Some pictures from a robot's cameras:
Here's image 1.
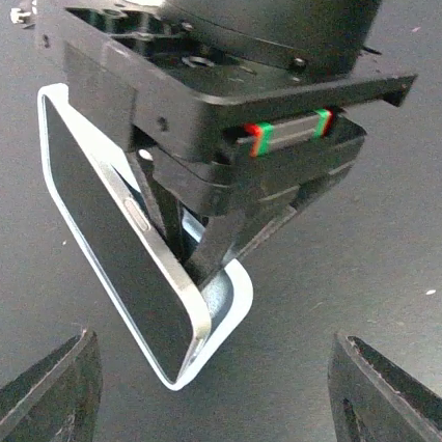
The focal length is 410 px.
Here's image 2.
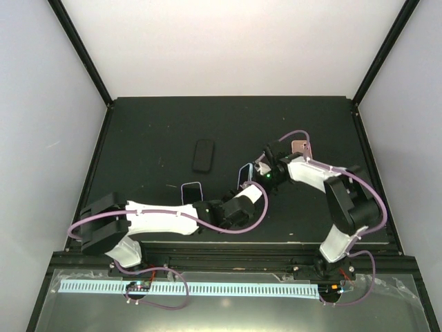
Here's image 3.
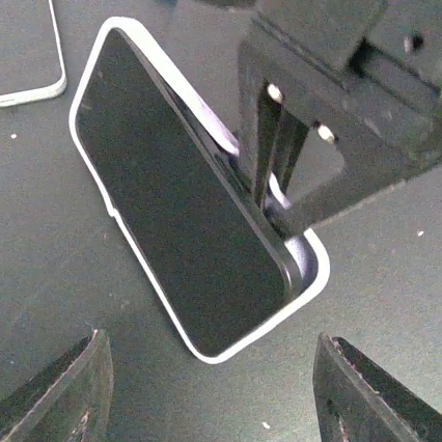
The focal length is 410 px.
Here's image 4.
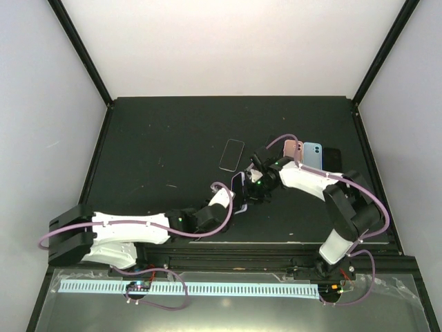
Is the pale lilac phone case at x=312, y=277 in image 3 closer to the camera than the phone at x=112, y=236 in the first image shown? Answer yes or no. Yes.
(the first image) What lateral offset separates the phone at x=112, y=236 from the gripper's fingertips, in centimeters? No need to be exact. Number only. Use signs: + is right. -5
